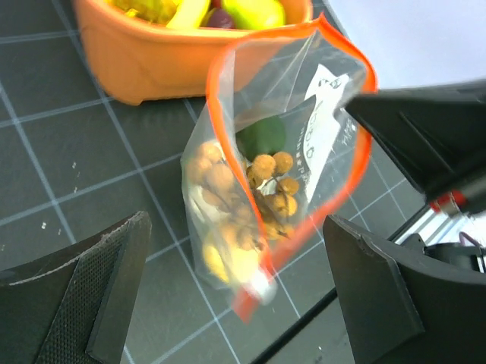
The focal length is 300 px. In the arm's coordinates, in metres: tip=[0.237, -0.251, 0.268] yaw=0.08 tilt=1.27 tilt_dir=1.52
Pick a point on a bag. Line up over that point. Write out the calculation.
Bag: pixel (276, 155)
Spot straight below the gripper: (153, 266)
Gap right in the picture: about 0.060 m
Gap up in the picture: about 0.074 m
Picture right, in the arm's axes = (cos(yaw), sin(yaw)) = (cos(0.08), sin(0.08)) = (0.997, 0.080)
Picture up, in the arm's axes = (-sin(yaw), cos(yaw)) = (-0.080, 0.997)
Move = gap right * picture right + gap up * picture up = 0.060 * (0.997, 0.080) + 0.074 * (-0.080, 0.997) = (0.054, 0.079) m
Target = tip + move = (0.237, -0.251) + (0.054, 0.079) = (0.291, -0.172) m
Length of the move = sqrt(0.054^2 + 0.079^2) = 0.096 m
Lined up before moving (within 0.02 m)? 0.096 >= 0.02, so no
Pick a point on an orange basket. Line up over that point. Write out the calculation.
Orange basket: pixel (140, 61)
Spot straight below the gripper: (153, 266)
Gap right in the picture: about -0.055 m
Gap up in the picture: about 0.195 m
Picture right, in the arm's axes = (cos(yaw), sin(yaw)) = (cos(0.08), sin(0.08)) = (0.997, 0.080)
Picture up, in the arm's axes = (-sin(yaw), cos(yaw)) = (-0.080, 0.997)
Move = gap right * picture right + gap up * picture up = -0.055 * (0.997, 0.080) + 0.195 * (-0.080, 0.997) = (-0.070, 0.190) m
Target = tip + move = (0.237, -0.251) + (-0.070, 0.190) = (0.167, -0.061) m
Length of the move = sqrt((-0.070)^2 + 0.190^2) = 0.202 m
Lined up before moving (within 0.02 m)? 0.202 >= 0.02, so no
